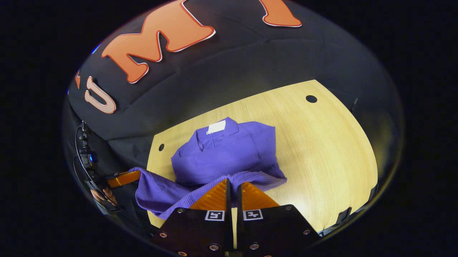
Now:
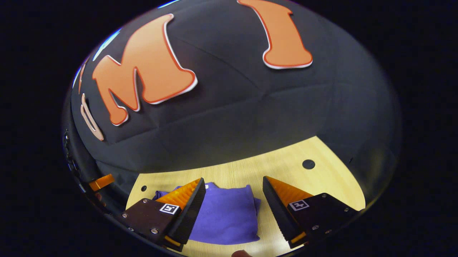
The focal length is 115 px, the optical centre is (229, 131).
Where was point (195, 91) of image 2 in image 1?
[213, 39]
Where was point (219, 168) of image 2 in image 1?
[233, 106]
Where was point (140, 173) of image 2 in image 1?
[155, 134]
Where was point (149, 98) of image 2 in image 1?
[173, 48]
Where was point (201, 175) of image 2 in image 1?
[216, 116]
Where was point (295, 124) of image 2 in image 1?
[294, 66]
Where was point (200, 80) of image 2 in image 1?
[217, 31]
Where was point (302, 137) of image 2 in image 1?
[303, 78]
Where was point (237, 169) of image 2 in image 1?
[249, 105]
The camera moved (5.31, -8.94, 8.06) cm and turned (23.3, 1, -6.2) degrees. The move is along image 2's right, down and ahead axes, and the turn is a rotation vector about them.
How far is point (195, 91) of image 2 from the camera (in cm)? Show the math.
In image 1: (213, 39)
Lens distortion: too large to triangulate
Estimated depth ≈ 23.6 cm
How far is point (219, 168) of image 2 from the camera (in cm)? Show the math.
In image 1: (233, 106)
Lens distortion: too large to triangulate
Estimated depth ≈ 47.9 cm
